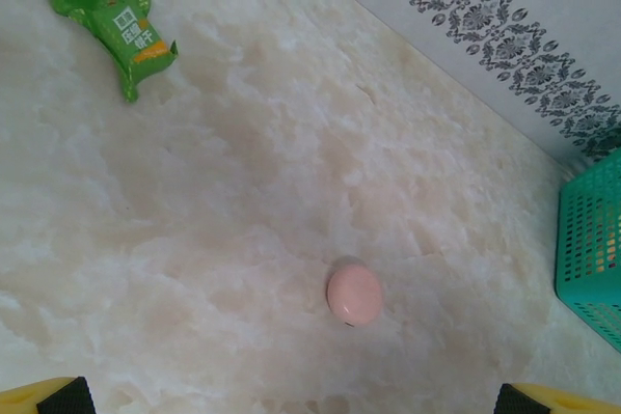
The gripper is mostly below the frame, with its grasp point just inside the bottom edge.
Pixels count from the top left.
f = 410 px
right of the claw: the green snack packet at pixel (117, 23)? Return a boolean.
False
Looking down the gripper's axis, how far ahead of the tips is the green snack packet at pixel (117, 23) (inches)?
9.4
